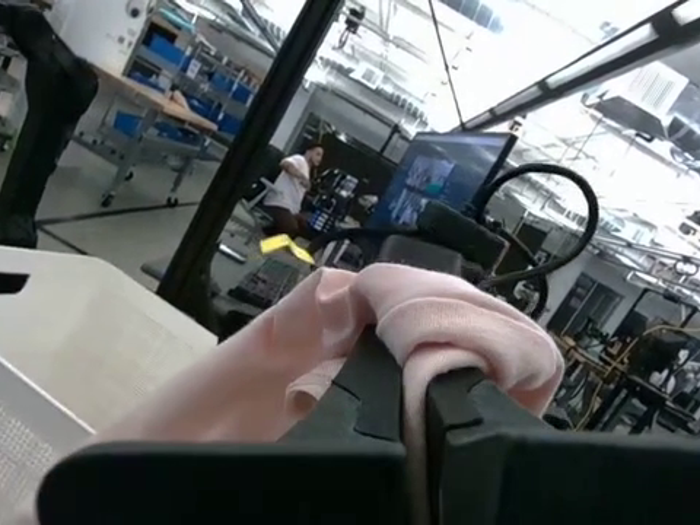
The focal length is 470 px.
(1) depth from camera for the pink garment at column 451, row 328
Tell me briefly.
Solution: Close to 0.09 m.
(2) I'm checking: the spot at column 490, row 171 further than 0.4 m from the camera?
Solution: yep
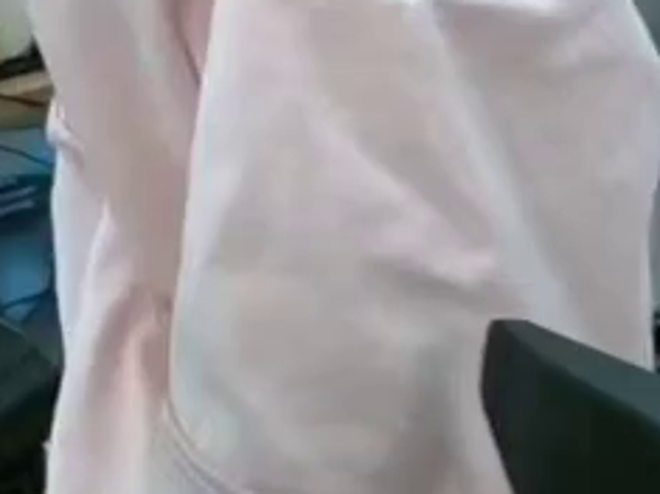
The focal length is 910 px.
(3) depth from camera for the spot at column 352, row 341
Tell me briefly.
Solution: Close to 0.13 m.
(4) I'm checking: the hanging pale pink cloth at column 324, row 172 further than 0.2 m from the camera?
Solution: nope
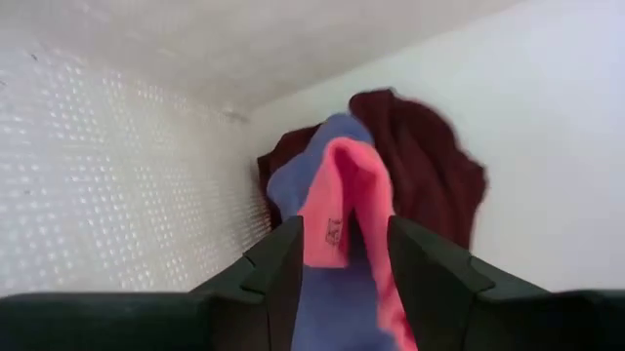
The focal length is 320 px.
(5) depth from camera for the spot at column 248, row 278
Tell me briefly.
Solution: Close to 0.06 m.
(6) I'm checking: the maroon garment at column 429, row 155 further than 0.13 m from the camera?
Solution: yep
